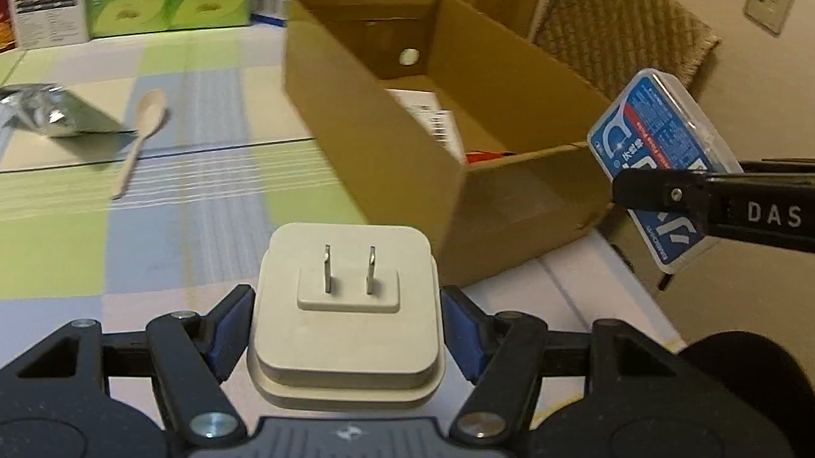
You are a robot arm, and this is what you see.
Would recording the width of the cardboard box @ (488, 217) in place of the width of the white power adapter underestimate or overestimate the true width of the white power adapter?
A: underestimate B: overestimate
B

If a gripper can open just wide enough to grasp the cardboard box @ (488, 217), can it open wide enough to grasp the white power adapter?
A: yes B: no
A

